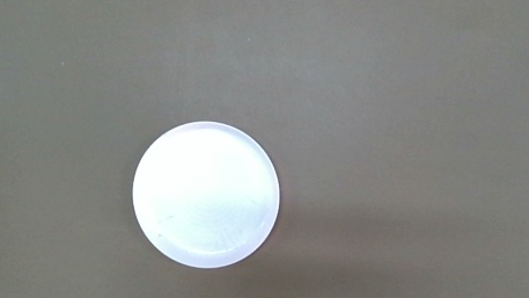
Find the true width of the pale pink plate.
187mm
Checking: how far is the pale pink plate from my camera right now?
570mm
